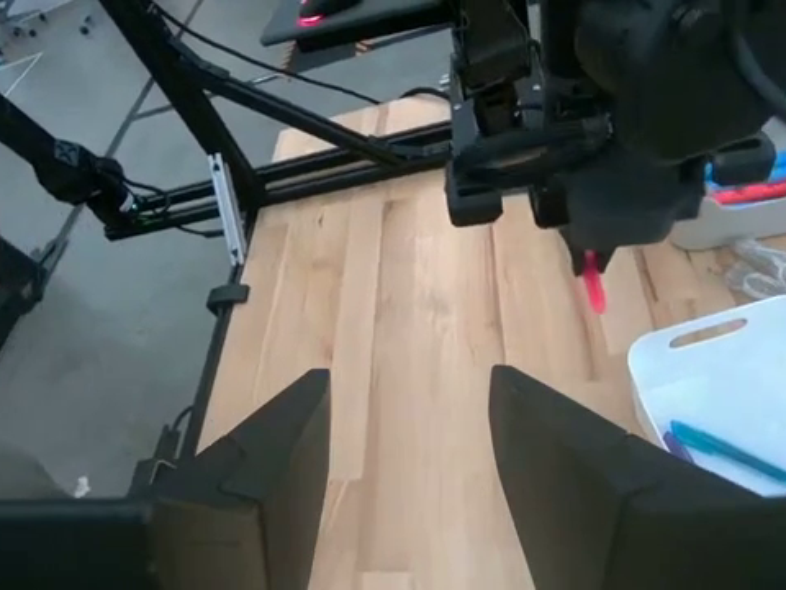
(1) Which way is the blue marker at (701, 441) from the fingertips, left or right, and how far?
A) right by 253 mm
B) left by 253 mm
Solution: A)
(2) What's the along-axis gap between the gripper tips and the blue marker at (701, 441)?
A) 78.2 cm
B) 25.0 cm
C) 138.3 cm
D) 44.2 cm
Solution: B)
